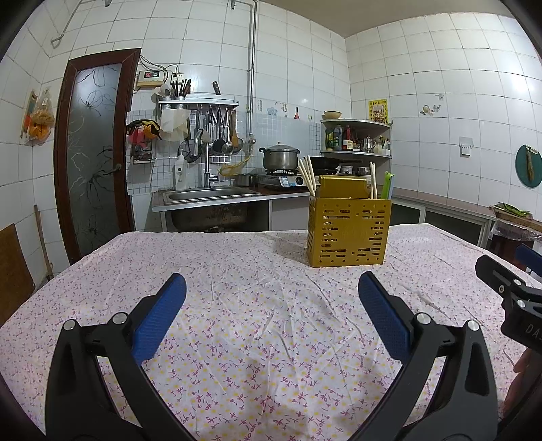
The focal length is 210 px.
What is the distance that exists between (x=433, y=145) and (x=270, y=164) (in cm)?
153.6

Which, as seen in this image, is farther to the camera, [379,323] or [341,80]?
[341,80]

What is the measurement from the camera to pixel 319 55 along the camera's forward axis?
176.1 cm

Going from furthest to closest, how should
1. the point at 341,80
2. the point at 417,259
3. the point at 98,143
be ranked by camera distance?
the point at 341,80 > the point at 98,143 > the point at 417,259

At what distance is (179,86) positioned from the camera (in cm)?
115.4

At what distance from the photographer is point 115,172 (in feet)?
3.716

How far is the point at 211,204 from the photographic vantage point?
0.961 metres

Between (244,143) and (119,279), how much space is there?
1459 millimetres

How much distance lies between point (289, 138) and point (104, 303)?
184.5 cm

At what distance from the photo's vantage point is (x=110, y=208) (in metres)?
1.174

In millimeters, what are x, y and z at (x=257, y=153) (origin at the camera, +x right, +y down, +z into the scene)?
(-104, -511, 1662)

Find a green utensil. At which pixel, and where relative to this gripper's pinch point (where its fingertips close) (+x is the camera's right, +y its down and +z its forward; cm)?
[388, 186], offset (22.2, -9.1, 21.8)

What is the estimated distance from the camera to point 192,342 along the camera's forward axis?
0.190 metres

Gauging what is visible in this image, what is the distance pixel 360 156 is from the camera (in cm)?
207.9

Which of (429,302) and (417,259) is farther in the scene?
(417,259)

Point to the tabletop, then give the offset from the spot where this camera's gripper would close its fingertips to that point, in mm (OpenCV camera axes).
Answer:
(237, 339), offset (-37, 102, 74)

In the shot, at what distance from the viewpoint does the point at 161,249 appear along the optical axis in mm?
428

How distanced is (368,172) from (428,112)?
931 mm

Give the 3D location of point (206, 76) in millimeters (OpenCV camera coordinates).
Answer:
(-492, -1067, 1291)
